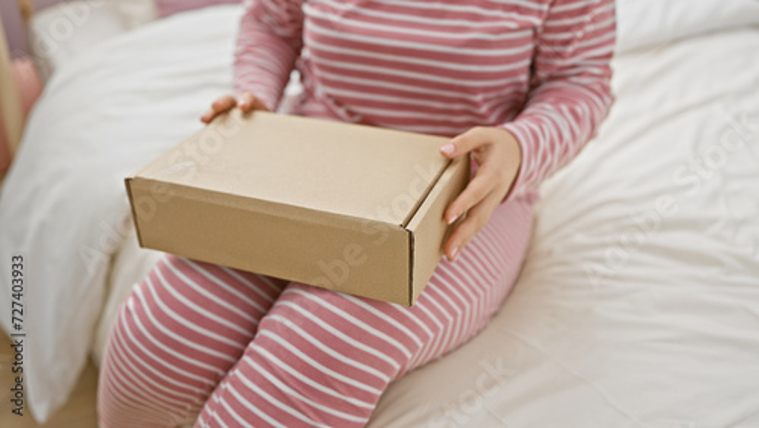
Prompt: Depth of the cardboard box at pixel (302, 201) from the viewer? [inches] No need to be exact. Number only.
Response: 39

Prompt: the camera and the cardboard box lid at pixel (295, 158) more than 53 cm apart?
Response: Yes.

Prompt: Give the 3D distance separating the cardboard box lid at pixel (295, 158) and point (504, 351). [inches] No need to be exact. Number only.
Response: 12

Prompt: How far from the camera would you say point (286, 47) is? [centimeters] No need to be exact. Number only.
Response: 138

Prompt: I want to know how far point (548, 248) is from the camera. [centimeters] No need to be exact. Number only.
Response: 130

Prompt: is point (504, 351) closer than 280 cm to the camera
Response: Yes.

